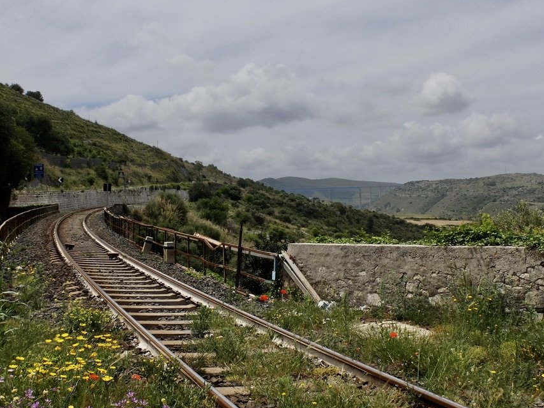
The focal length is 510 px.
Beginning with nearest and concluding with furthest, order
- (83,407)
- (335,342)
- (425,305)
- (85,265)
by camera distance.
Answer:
(83,407), (335,342), (425,305), (85,265)

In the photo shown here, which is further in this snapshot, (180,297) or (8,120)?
(8,120)

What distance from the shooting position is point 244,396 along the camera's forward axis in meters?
4.74

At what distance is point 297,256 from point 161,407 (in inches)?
297

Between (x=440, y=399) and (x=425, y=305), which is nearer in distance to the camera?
(x=440, y=399)

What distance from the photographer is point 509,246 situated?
293 inches

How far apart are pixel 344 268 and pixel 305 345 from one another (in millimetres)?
4272

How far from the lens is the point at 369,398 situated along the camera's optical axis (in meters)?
4.45

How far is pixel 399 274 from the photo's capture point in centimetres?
905

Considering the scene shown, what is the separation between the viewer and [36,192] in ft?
160

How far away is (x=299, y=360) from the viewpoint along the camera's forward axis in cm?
551

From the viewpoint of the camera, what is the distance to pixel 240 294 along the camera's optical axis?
10.8 m

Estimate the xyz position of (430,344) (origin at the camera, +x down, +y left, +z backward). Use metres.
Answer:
(1.58, -1.78, -5.65)

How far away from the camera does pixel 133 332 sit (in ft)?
22.9

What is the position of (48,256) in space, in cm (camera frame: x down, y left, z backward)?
(162, 682, -1571)

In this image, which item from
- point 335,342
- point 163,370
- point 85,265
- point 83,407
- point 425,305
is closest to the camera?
point 83,407

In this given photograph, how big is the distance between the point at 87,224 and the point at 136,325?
25557 millimetres

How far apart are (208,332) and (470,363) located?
3.53m

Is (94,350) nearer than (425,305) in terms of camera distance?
Yes

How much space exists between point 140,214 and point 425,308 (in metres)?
37.3

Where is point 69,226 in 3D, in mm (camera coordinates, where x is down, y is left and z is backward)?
(1300, 11620, -29661)

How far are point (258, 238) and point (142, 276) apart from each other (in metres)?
16.7

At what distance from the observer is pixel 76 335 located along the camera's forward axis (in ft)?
20.4
